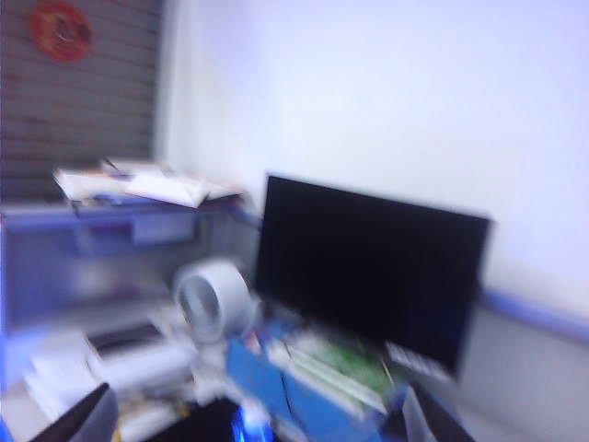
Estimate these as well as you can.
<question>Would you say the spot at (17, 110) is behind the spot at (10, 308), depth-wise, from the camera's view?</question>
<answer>Yes</answer>
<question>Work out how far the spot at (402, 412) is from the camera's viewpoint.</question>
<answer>Around 76.4 cm</answer>
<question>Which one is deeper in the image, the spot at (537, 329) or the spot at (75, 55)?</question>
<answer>The spot at (75, 55)</answer>
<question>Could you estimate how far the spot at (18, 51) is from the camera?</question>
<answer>Around 119.8 cm</answer>
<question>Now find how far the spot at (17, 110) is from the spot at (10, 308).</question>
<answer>Around 62.3 cm</answer>
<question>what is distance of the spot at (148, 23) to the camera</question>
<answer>Around 145.0 cm</answer>
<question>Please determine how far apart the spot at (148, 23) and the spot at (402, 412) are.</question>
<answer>Around 142.2 cm</answer>
